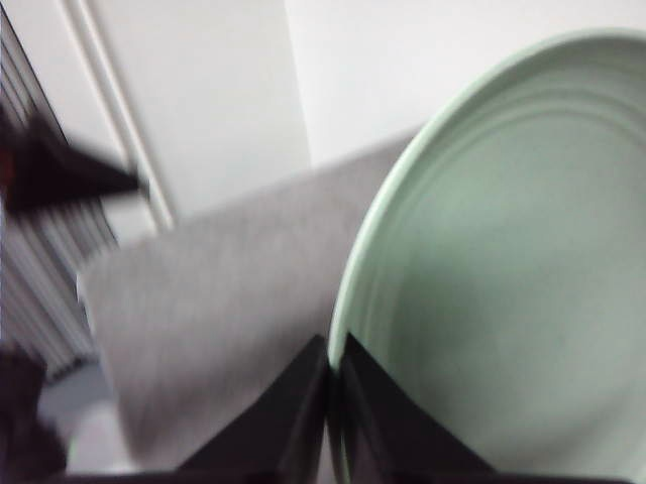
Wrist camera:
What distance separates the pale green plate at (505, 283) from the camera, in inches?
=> About 6.3 in.
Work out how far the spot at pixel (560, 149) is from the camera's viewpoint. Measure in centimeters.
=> About 14.8 cm.
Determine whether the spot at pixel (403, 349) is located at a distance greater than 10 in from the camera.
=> No.
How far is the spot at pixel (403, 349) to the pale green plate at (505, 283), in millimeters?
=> About 46 mm.
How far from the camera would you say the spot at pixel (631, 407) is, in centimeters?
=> About 19.4 cm.
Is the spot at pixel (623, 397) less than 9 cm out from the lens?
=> No.
